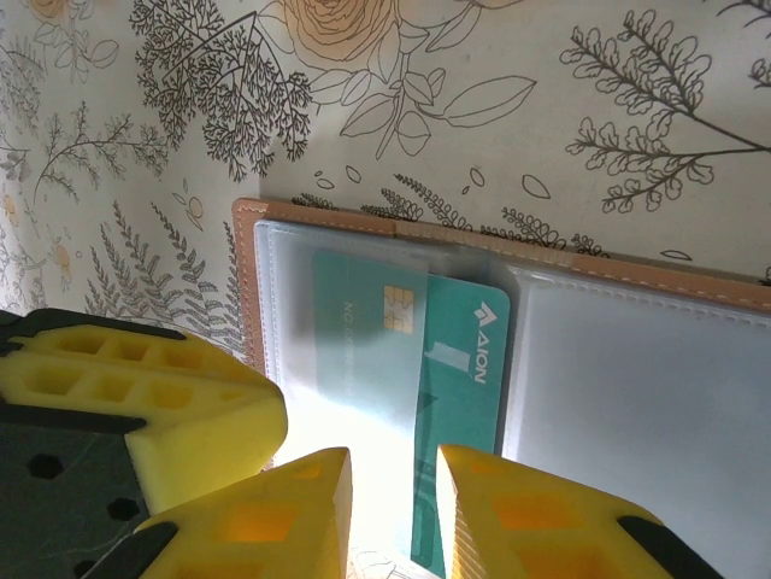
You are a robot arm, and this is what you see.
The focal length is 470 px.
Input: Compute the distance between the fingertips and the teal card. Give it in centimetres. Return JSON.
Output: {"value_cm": 3.0}
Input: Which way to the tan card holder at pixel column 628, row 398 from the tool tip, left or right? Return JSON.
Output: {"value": "right"}
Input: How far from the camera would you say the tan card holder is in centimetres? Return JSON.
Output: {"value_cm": 9.9}
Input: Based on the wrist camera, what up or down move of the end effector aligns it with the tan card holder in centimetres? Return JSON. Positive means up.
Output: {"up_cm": 0.9}
